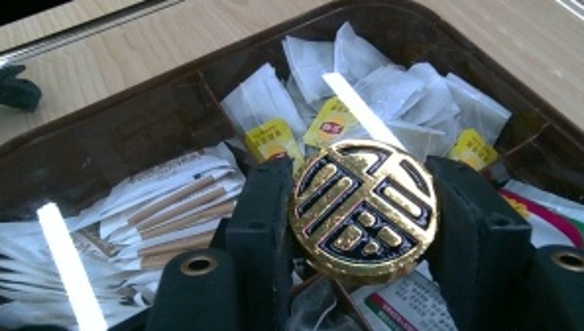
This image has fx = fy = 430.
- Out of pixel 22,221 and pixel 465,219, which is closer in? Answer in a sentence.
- That would be pixel 465,219.
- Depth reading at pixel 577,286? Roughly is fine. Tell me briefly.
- Close to 6 cm.
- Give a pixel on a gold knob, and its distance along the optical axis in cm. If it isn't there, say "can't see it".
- 362,209, 9 cm
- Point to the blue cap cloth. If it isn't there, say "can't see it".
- can't see it
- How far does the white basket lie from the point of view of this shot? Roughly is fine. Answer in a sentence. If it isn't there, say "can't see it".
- can't see it
